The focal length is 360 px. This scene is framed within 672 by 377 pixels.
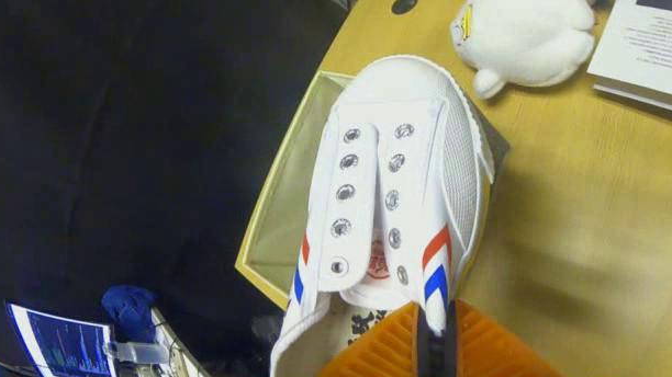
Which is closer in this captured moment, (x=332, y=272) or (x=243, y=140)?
(x=332, y=272)

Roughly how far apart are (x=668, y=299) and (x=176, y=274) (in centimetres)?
123.5

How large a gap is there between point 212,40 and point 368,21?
489 millimetres

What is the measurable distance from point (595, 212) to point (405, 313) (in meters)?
0.314

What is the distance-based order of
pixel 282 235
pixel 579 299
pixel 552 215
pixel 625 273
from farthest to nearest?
pixel 282 235
pixel 552 215
pixel 579 299
pixel 625 273

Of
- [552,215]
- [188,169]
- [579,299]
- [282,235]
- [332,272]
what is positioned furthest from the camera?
[188,169]

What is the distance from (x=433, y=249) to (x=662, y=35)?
0.369m

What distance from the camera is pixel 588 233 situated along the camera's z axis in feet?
1.034

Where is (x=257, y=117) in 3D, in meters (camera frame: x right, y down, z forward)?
(-0.248, -0.238, 1.068)

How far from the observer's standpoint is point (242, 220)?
1.166 metres

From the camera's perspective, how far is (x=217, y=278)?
1.188 meters

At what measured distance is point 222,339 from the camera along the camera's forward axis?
50.47 inches

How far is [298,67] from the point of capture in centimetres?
106.4

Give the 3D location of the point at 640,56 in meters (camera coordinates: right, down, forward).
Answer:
(0.298, -0.154, 0.243)

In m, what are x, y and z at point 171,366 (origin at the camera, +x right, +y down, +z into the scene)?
(-0.535, 0.597, 0.865)

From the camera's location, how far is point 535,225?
0.359m

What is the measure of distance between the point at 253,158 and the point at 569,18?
0.970 metres

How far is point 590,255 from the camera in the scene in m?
0.308

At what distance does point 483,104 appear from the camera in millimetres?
441

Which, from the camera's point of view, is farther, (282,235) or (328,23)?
(328,23)

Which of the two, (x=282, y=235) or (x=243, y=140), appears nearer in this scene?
(x=282, y=235)

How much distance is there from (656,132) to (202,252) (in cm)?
120.5

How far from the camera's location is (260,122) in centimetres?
107.9
